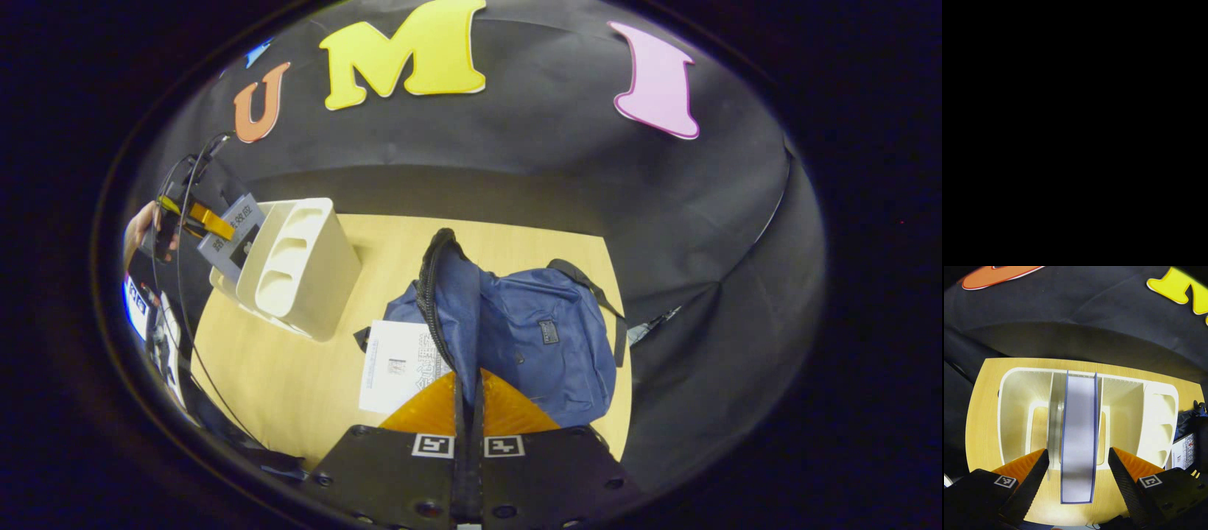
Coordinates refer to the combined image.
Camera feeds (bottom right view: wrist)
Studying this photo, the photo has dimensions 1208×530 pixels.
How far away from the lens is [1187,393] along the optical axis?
1.459 feet

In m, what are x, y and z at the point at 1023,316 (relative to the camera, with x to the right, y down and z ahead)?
(-0.125, -0.212, 0.208)

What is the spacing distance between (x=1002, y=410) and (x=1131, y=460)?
19.1 cm

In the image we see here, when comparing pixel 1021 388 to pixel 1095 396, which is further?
pixel 1021 388

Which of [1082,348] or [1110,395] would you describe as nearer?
[1110,395]

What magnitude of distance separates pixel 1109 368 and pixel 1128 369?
83 mm

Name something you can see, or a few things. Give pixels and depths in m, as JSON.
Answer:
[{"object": "wooden table", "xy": [982, 412], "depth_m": 0.314}, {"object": "white bookshelf", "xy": [1011, 385], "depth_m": 0.191}, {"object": "blue-edged book", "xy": [1079, 436], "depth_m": 0.106}]

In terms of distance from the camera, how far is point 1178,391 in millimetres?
440

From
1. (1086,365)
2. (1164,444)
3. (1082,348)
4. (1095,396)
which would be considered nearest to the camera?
(1095,396)

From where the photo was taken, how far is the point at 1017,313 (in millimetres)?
196

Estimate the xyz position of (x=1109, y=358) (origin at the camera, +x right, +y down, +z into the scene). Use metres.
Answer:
(0.109, -0.149, 0.380)

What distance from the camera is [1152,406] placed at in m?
0.204

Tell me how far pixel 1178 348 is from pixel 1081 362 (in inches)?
13.29

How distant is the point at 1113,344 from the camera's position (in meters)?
0.305

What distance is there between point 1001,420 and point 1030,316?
0.833ft

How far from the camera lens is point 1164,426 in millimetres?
206

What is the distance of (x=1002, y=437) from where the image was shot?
166 mm

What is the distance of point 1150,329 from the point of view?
0.221m
